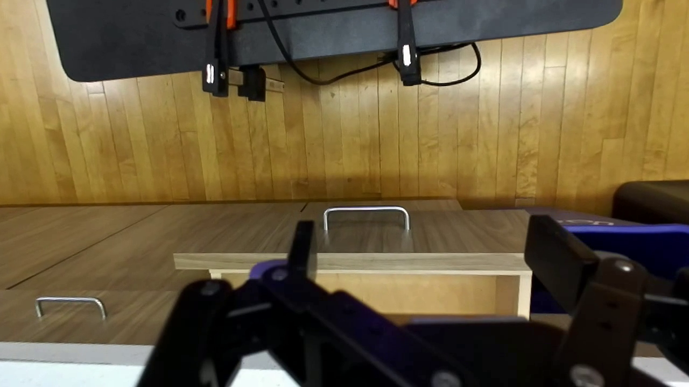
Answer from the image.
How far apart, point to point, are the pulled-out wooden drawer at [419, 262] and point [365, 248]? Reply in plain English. I'd say 6 centimetres.
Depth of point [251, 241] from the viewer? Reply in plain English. Point [251, 241] sits about 47 centimetres away.
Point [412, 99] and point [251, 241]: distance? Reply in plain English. Roughly 82 centimetres in a straight line.
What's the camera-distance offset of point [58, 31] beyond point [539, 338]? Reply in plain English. It's 35 centimetres deeper.
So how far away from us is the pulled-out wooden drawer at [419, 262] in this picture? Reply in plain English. 42 centimetres from the camera.
